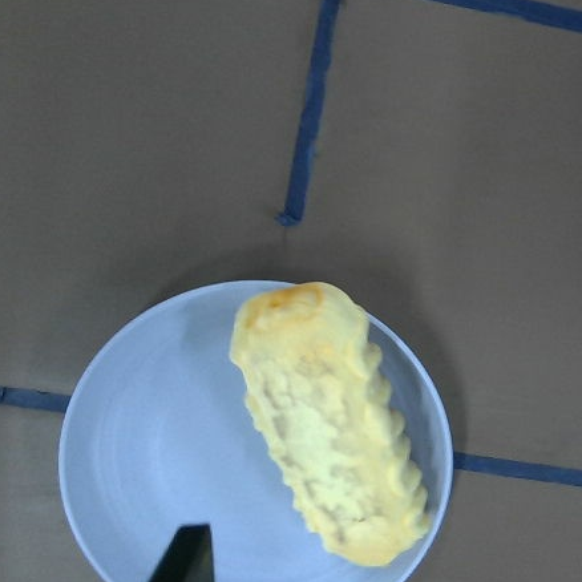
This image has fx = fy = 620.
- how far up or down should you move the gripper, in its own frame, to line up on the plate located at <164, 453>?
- It's 3.8 centimeters down in the gripper's frame.
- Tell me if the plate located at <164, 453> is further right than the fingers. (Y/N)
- N
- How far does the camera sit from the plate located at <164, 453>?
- 33.2 centimeters or so.
